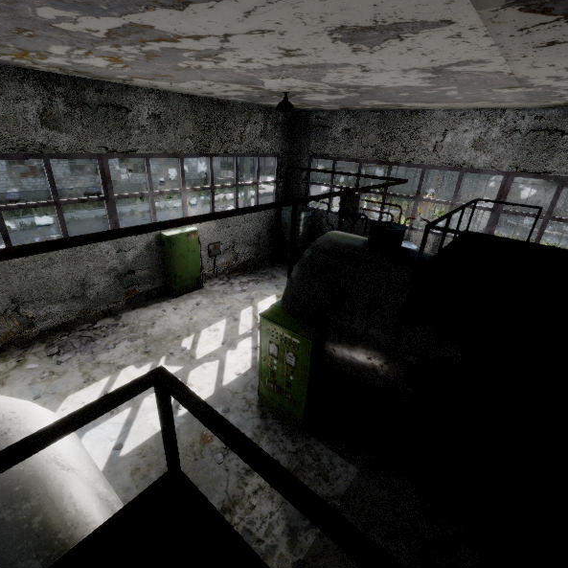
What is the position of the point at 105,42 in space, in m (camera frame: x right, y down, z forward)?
(-2.73, -3.67, 4.66)

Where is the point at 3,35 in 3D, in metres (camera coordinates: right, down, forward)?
(-4.23, -3.72, 4.55)

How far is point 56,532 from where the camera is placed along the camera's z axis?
2.03m

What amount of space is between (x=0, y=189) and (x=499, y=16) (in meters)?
33.3

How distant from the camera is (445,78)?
5998 mm

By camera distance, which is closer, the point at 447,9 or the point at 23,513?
the point at 23,513

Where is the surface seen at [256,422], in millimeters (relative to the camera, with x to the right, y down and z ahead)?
(-632, 3106, 6775)

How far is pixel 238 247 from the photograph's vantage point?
14.3 m

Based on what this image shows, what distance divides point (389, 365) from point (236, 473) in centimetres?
350

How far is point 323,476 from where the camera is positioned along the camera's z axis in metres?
5.78

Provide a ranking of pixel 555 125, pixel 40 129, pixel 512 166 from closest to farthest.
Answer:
1. pixel 40 129
2. pixel 555 125
3. pixel 512 166

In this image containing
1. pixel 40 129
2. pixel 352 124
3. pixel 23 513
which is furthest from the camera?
pixel 352 124

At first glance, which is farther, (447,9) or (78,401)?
(78,401)

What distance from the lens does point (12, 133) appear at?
717cm

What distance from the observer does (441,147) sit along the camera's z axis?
11281mm

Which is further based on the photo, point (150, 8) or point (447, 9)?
point (150, 8)

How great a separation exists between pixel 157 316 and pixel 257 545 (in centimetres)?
757

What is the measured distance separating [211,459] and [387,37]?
734 centimetres

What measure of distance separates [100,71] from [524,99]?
10341 millimetres

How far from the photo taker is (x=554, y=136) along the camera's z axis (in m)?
9.41

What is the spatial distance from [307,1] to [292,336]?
15.4ft

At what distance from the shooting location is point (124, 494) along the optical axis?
5235 millimetres

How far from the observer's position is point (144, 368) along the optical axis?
8112mm
